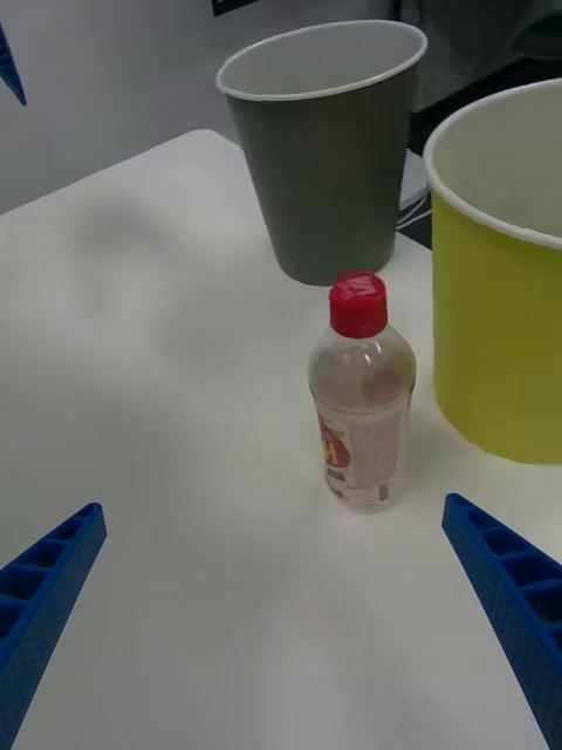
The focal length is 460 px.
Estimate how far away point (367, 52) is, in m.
0.52
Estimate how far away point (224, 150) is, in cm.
89.0
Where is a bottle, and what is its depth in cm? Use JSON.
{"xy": [362, 383], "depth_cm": 26.6}
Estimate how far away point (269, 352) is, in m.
0.52
